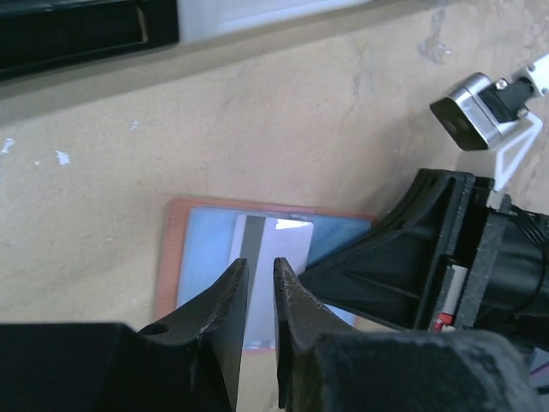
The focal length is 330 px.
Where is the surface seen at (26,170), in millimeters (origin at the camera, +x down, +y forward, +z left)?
(-18, 155, 119)

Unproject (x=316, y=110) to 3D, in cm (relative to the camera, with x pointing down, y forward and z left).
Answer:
(-6.6, 22.3, -2.6)

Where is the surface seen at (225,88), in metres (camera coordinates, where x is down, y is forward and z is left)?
(-0.069, 0.192, 0.031)

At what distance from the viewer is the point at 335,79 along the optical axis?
0.226m

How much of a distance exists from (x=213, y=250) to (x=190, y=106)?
85 mm

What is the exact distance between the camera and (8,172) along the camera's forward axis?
0.152m

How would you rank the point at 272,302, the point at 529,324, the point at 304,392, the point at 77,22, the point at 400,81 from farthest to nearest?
the point at 529,324, the point at 400,81, the point at 272,302, the point at 77,22, the point at 304,392

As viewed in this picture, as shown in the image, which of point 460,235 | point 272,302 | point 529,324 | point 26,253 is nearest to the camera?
point 26,253

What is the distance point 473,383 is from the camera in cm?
3.0

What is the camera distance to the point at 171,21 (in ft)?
0.457

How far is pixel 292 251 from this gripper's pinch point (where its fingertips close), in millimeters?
76

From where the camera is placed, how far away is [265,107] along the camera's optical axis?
0.676 feet

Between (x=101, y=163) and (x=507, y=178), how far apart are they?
0.223 m

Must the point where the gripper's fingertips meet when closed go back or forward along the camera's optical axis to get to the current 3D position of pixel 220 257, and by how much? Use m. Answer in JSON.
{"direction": "forward", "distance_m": 0.059}

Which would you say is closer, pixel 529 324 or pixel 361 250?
pixel 361 250

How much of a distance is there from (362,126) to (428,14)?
10.6 cm

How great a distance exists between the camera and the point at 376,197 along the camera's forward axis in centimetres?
26.2

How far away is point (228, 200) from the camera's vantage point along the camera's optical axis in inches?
8.09

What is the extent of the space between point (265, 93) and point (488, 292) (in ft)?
0.585

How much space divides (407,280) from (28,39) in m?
0.220

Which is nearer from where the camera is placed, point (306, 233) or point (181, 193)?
point (181, 193)

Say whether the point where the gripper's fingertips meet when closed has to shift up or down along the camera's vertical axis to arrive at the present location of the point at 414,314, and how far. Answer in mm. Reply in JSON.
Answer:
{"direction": "down", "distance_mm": 39}

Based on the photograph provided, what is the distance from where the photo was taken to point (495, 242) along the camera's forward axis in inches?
7.05

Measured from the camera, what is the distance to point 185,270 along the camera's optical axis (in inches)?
7.87

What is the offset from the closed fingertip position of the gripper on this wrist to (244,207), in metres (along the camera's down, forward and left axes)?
(-0.026, 0.063, 0.013)

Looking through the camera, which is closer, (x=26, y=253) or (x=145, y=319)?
(x=26, y=253)

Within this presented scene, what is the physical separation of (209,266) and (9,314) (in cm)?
10.1
